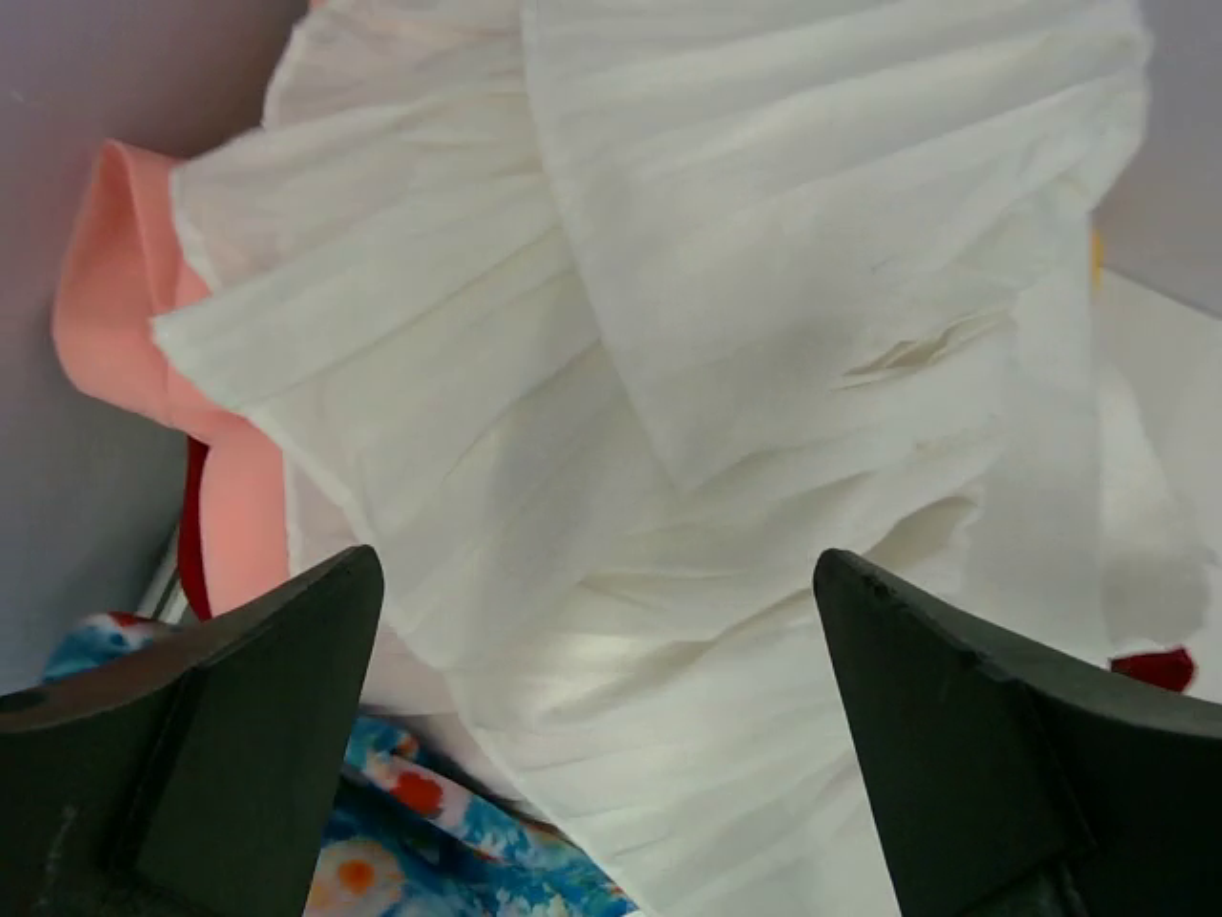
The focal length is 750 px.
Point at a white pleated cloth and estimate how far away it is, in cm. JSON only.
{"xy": [764, 287], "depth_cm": 17.9}
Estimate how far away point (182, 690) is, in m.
0.08
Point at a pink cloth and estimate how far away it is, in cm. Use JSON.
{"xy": [125, 287], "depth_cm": 27.3}
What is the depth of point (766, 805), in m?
0.24
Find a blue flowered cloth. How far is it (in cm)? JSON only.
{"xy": [430, 841], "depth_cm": 29.2}
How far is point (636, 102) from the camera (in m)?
0.19
